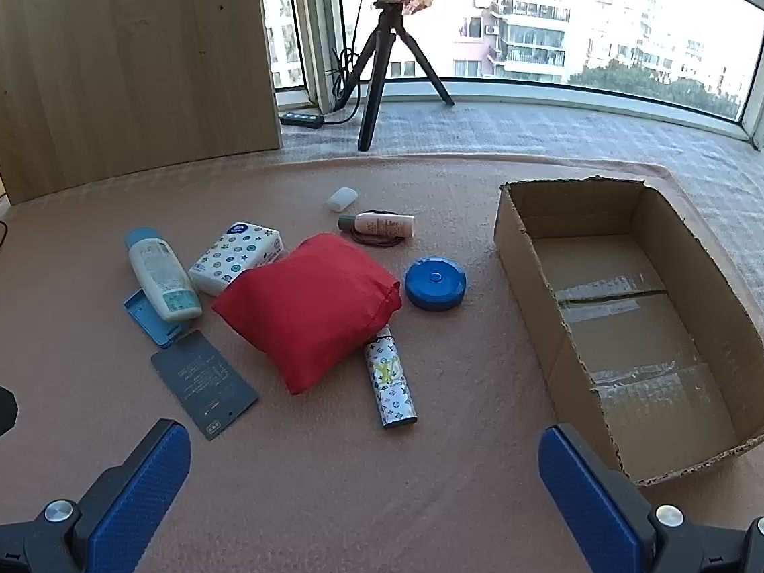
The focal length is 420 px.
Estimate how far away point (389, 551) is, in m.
0.216
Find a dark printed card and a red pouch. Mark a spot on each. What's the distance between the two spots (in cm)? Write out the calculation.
Dark printed card: at (213, 394), depth ~ 29.2 cm
Red pouch: at (310, 306), depth ~ 28.1 cm
Offset across the image ~ 10.1 cm
Depth offset = 29.2 - 28.1 = 1.1 cm
Straight-line distance = sqrt(offset across the image**2 + depth offset**2) = sqrt(10.1**2 + 1.1**2) = 10.2 cm
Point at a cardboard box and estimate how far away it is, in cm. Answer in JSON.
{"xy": [653, 358], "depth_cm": 27.3}
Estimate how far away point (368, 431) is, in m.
0.268
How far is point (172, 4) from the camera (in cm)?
38.2
